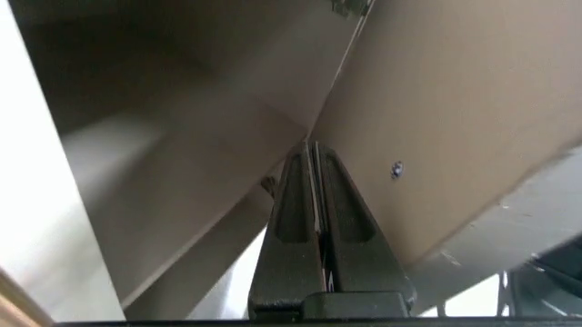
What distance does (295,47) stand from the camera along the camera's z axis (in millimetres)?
432

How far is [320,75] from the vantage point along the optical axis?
44.0 centimetres

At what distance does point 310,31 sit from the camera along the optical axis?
1.339ft

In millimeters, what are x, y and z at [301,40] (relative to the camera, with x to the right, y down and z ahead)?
(17, -180, 422)

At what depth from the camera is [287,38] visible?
42.9cm

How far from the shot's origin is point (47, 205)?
0.12 metres

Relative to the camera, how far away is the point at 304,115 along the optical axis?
0.49 m

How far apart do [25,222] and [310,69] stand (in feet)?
1.28

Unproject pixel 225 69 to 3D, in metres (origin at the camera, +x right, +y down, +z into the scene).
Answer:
(-0.111, -0.168, 0.512)

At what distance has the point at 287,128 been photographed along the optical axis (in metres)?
0.49

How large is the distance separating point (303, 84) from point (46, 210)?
1.272 ft

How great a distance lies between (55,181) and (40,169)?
1.0cm

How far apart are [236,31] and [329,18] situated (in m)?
0.15

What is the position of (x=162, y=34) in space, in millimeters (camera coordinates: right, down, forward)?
(-225, -236, 525)

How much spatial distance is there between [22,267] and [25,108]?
0.07 meters

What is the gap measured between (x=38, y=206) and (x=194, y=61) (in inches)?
18.22

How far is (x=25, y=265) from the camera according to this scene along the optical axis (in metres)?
0.12

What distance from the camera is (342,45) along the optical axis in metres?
0.40
